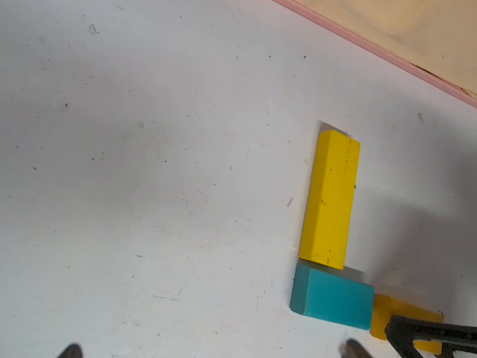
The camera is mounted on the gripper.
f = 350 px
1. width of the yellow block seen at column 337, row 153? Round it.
0.03 m
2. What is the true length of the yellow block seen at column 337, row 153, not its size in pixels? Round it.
0.09 m
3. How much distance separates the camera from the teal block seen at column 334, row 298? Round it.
0.24 m
